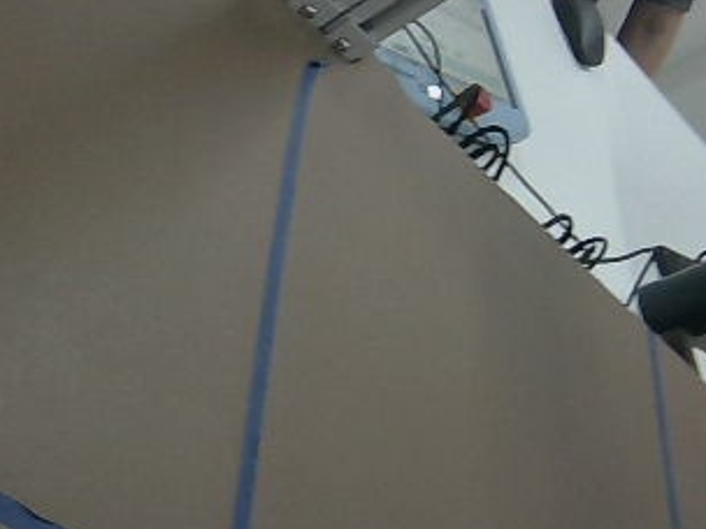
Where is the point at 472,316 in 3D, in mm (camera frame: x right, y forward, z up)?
(73, 683, -32)

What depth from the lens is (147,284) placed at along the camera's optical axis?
0.467 metres

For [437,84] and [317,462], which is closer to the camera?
[317,462]

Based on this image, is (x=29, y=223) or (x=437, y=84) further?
(x=437, y=84)

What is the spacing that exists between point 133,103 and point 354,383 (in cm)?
18.1

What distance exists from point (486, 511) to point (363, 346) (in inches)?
4.59

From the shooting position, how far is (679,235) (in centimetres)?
139.1

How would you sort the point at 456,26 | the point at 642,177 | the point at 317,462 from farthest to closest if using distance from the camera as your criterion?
the point at 642,177, the point at 456,26, the point at 317,462

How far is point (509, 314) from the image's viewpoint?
0.723 meters

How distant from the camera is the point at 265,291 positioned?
1.737 feet

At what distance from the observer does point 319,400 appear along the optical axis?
20.85 inches

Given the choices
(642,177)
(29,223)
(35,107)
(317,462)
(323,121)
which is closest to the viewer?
(29,223)

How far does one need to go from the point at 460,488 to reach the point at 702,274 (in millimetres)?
646

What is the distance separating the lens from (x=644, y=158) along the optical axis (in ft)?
4.633

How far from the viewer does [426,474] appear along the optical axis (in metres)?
0.575

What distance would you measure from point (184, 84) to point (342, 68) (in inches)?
6.14

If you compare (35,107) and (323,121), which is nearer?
(35,107)

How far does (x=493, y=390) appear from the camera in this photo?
0.665 metres

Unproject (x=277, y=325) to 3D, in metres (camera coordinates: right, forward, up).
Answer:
(-0.037, 0.526, -0.030)

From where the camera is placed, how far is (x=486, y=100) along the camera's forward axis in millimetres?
966

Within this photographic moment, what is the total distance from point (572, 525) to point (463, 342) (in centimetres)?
12.9

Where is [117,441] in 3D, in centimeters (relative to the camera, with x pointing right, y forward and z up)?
(-9.2, 41.9, -7.0)

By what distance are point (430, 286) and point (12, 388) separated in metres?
0.319
